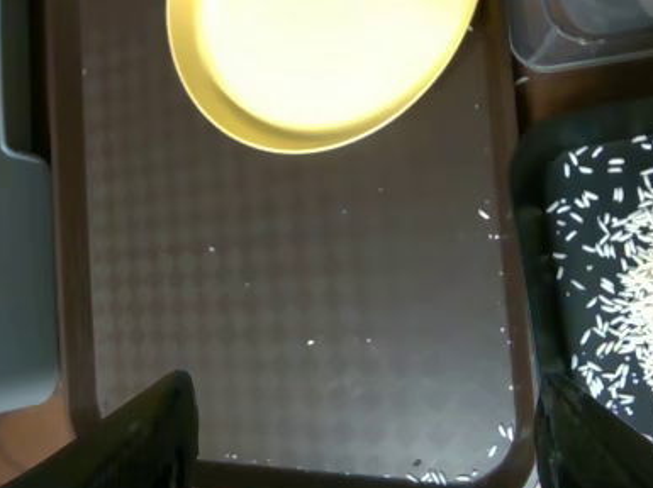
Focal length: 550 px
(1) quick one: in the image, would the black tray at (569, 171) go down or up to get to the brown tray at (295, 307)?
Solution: Down
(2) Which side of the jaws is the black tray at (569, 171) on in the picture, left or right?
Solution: Right
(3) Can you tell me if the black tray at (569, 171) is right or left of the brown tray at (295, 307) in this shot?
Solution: Right
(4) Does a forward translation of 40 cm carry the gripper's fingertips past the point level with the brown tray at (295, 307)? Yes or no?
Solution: Yes
